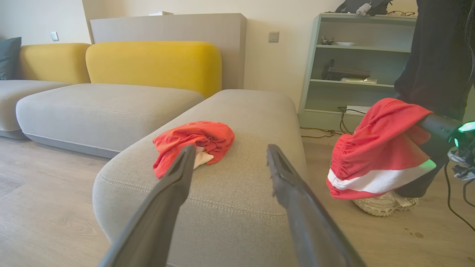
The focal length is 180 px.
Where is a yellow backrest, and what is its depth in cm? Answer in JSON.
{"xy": [179, 65], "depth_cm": 131.0}
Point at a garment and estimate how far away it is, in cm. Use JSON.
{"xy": [208, 134], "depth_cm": 45.9}
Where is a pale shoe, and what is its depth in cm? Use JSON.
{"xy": [380, 206], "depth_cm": 75.2}
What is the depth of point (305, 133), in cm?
154.7
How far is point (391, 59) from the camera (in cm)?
135.5
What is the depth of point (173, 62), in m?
1.314
